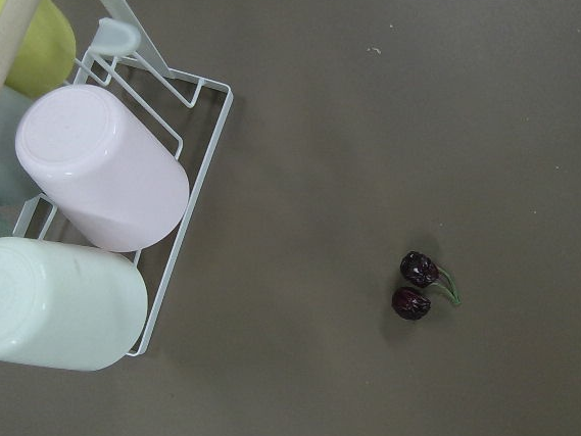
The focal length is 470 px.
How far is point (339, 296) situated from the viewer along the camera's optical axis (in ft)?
1.20

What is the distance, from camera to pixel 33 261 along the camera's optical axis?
220 mm

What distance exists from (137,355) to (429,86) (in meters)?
0.32

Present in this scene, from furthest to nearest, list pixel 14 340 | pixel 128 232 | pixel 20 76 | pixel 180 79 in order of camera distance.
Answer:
pixel 180 79, pixel 20 76, pixel 128 232, pixel 14 340

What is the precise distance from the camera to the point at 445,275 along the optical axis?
365 mm

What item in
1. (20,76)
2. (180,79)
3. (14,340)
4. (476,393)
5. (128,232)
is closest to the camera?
(14,340)

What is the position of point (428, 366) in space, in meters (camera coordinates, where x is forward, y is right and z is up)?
(0.353, 0.103, -0.111)

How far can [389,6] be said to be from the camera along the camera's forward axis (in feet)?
1.35

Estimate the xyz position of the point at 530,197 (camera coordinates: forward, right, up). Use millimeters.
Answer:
(374, 189, 16)

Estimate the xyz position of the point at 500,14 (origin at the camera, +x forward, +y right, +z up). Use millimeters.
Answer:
(406, 180, 174)

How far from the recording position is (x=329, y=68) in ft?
1.32

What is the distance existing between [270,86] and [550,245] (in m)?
0.26

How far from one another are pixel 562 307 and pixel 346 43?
0.27 m

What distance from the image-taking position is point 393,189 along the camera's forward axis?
381 mm

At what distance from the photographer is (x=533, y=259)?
1.197 feet

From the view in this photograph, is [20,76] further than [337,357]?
No

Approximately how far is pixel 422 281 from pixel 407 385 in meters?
0.08

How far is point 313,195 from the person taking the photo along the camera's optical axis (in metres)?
0.38

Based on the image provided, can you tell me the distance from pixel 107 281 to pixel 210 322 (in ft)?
0.40

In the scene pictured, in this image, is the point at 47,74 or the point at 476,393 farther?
the point at 476,393

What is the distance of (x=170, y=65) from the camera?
0.41 m

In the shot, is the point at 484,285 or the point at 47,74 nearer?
the point at 47,74

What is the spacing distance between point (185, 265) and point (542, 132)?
307 millimetres
